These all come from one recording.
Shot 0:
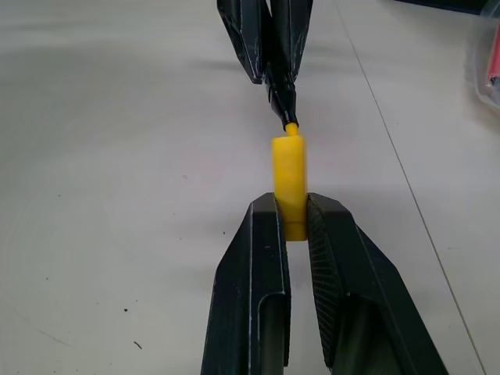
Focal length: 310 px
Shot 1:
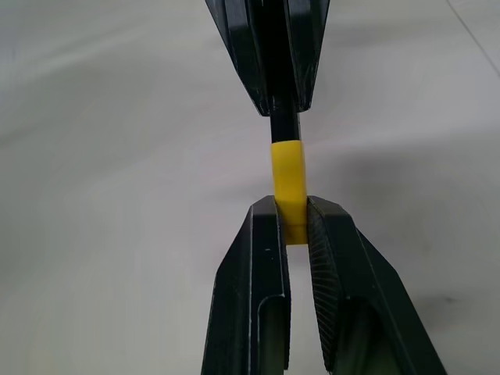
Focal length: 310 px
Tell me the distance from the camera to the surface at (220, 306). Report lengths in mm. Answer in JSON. {"estimate_mm": 60}
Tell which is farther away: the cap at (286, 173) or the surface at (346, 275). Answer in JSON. {"estimate": "cap at (286, 173)"}
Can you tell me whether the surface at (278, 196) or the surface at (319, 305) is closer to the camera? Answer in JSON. {"estimate": "surface at (319, 305)"}
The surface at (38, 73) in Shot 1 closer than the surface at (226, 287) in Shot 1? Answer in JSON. {"estimate": false}
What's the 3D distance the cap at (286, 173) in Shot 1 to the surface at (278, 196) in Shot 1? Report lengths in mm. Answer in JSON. {"estimate_mm": 8}
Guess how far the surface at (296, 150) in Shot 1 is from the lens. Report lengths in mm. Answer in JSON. {"estimate_mm": 92}
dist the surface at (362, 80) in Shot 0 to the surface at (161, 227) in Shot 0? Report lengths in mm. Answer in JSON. {"estimate_mm": 276}
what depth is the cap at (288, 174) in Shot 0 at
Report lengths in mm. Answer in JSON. {"estimate_mm": 92}
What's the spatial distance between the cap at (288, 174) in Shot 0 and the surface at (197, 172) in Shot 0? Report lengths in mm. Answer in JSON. {"estimate_mm": 146}
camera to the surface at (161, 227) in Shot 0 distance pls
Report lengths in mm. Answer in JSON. {"estimate_mm": 200}
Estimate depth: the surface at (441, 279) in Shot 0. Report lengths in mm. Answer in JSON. {"estimate_mm": 217}
